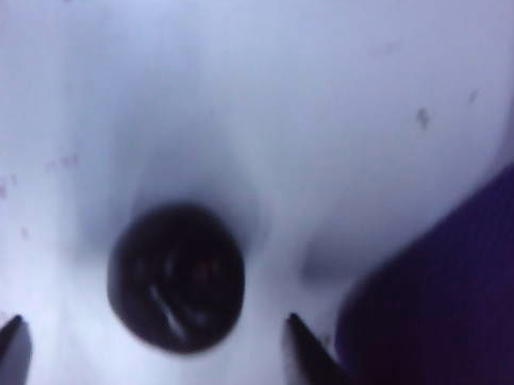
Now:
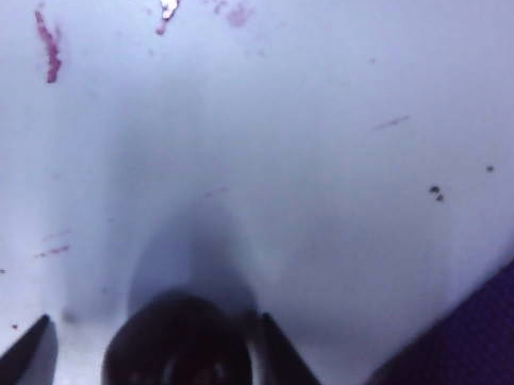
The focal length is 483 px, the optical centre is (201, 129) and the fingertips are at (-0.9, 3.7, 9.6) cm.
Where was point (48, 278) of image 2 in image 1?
[58, 190]
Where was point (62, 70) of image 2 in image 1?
out of view
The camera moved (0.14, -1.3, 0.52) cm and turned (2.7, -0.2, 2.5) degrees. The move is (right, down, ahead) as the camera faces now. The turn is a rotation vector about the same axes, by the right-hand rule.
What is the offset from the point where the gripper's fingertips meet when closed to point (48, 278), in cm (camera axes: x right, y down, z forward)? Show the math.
Same point in image 1: (58, 190)
Lens distortion: small
With the camera's turn undone = (58, 190) rotated by (-2.7, 0.2, -2.5) degrees = (62, 219)
Parallax in y = 219 - 278 = -59 px
Pixels from centre = 219 - 129 = 90 px
Depth = (focal length * move down - pixels from centre * move ahead) / parallax = (483 * (-1.3) - 90 * 0.52) / (-59) = (-627.9 - 46.8) / (-59) = -674.7 / (-59) = 11.4 cm
Right of the camera = (x - centre x) * depth / focal length = (48 - 201) * 11.4 / 483 = -3.6 cm
Down from the camera = (y - centre y) * depth / focal length = (278 - 129) * 11.4 / 483 = 3.5 cm
Offset = (right, down, depth) - fingertips = (-3.6, 3.5, 11.4) - (-0.9, 3.7, 9.6) = (-2.7, -0.2, 1.8) cm
Between the fingers? no
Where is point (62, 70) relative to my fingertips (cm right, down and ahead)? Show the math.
Same point in image 1: out of view, so can't triangulate
Depth ≈ 10.4 cm
Right of the camera = (x - centre x) * depth / focal length = (62 - 201) * 10.4 / 483 = -3.0 cm
Down from the camera = (y - centre y) * depth / focal length = (70 - 129) * 10.4 / 483 = -1.3 cm
Offset = (right, down, depth) - fingertips = (-3.0, -1.3, 10.4) - (-0.9, 3.7, 9.6) = (-2.1, -5.0, 0.8) cm
Between the fingers? no
